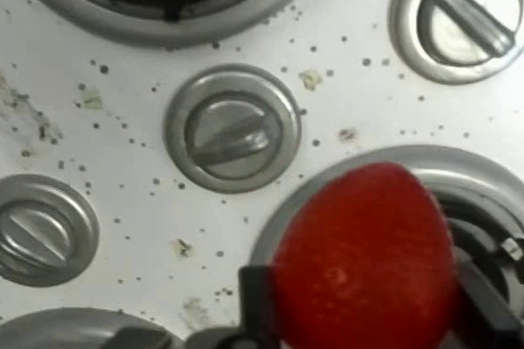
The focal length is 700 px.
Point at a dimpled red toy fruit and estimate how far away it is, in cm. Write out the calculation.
Pixel: (365, 270)
Edges: (274, 282), (454, 265)
Span in pixels = √((454 - 274)² + (282 - 265)²) = 181 px
True span ≈ 3.9 cm
Distance = focal length · true span / span in pixels = 700 · 3.9 / 181 = 15.1 cm
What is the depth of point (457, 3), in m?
0.253
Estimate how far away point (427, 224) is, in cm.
15.3
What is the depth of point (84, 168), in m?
0.293
